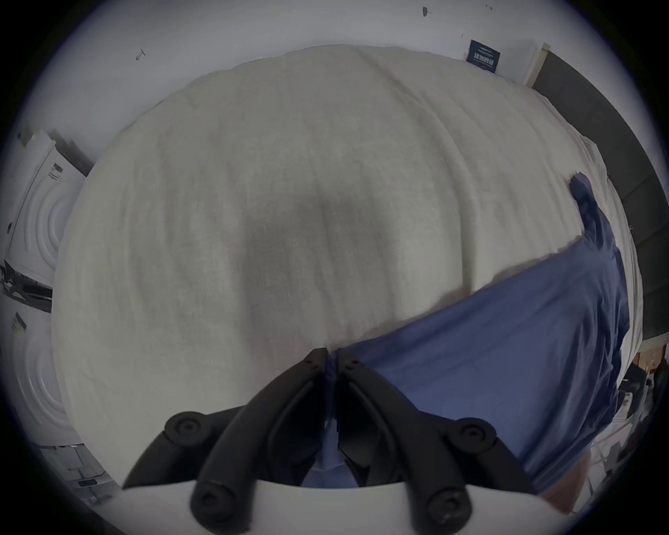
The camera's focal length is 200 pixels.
- point (x=187, y=221) z distance from camera: 14 centimeters
- point (x=276, y=354) z distance from camera: 11 centimeters
- point (x=429, y=264) z distance from camera: 12 centimeters
- point (x=209, y=332) z distance from camera: 12 centimeters
- point (x=419, y=257) z distance from camera: 12 centimeters
- point (x=215, y=298) z distance from camera: 12 centimeters
- Distance (point (x=215, y=298), point (x=187, y=221)): 8 centimeters
- point (x=165, y=294) observed depth: 13 centimeters
